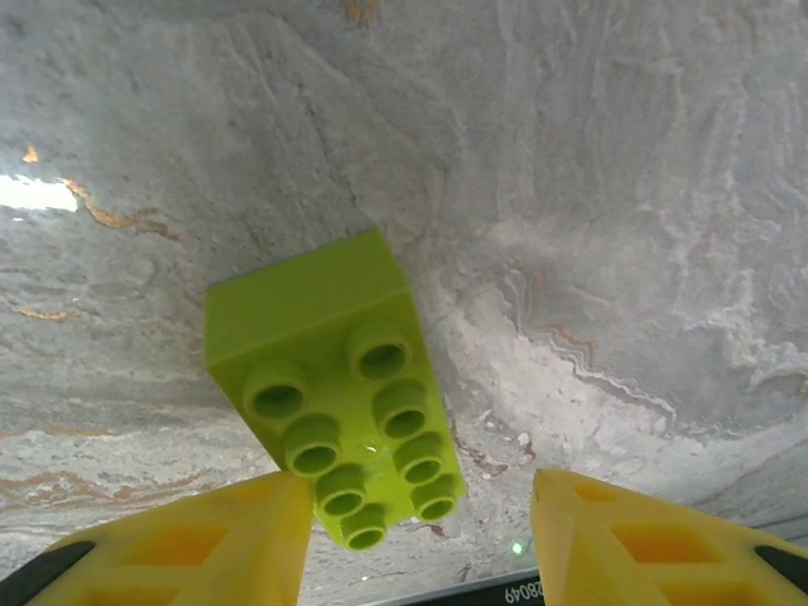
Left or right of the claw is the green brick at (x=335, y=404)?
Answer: left
